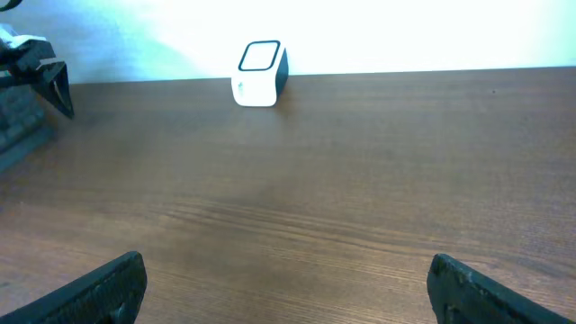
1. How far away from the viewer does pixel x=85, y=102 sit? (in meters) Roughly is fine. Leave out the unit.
0.74
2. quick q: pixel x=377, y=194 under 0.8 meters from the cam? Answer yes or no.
Yes.
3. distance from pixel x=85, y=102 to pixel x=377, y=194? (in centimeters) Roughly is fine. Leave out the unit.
76
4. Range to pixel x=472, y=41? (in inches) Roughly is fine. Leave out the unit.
21
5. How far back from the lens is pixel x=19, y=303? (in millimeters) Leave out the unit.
319
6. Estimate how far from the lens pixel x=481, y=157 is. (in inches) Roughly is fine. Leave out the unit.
15
